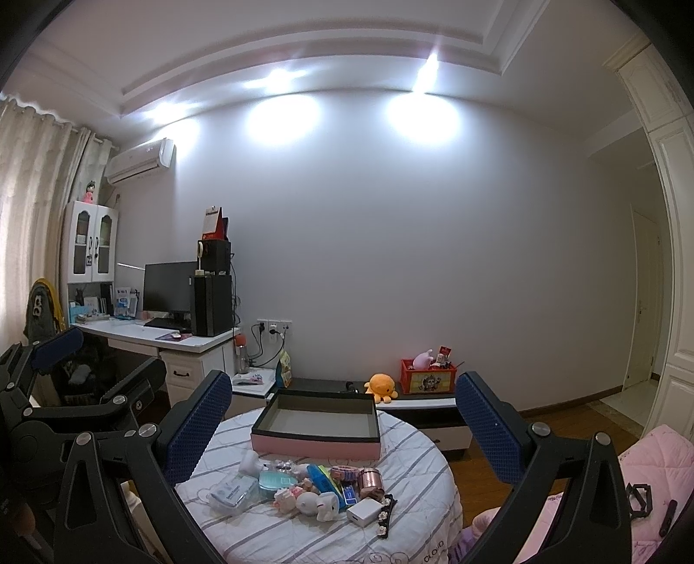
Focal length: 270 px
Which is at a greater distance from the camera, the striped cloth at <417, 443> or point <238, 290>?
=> Point <238, 290> is further.
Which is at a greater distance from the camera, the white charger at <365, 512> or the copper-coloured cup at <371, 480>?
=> The copper-coloured cup is further.
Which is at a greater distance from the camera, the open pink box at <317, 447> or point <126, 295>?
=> Point <126, 295> is further.
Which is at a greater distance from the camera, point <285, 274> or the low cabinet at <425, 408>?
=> Point <285, 274> is further.
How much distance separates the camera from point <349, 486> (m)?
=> It's roughly 0.394 meters from the lens.
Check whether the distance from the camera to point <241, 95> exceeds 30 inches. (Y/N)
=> Y
